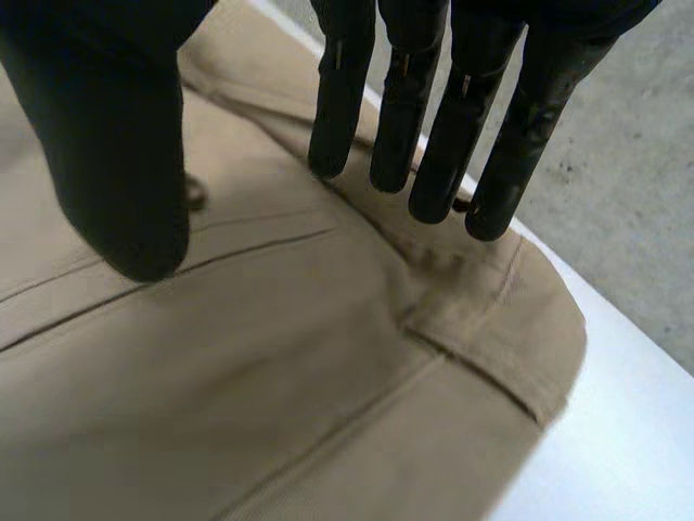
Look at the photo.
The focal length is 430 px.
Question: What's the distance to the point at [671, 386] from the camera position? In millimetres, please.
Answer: 418 mm

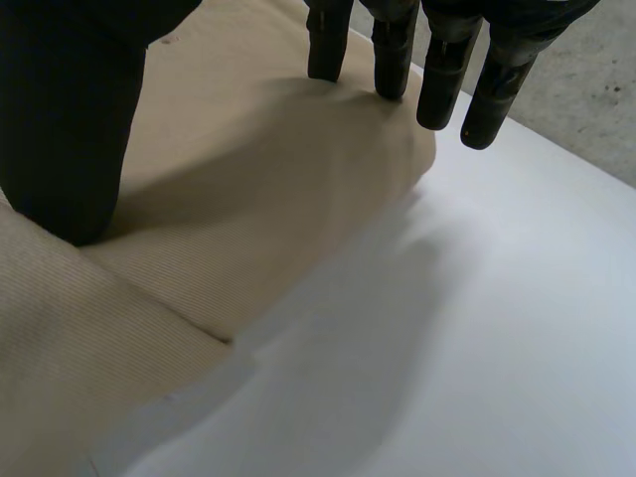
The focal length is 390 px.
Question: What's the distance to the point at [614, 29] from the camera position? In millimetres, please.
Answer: 414 mm

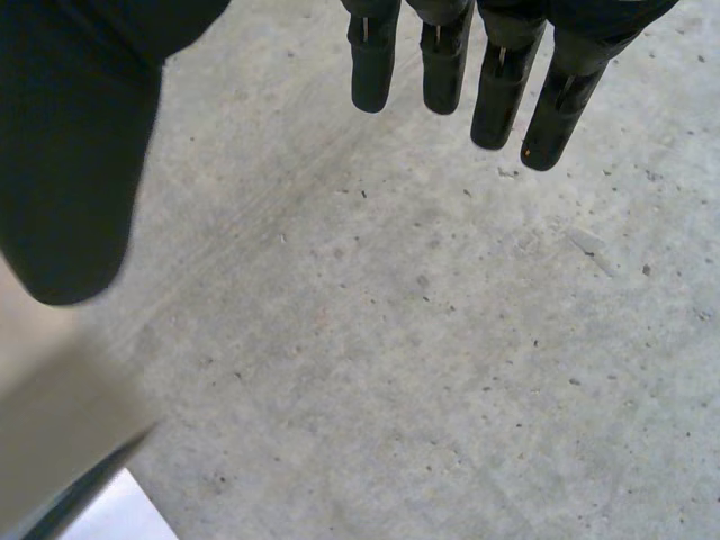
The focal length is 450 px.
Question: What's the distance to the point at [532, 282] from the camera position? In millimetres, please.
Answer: 510 mm

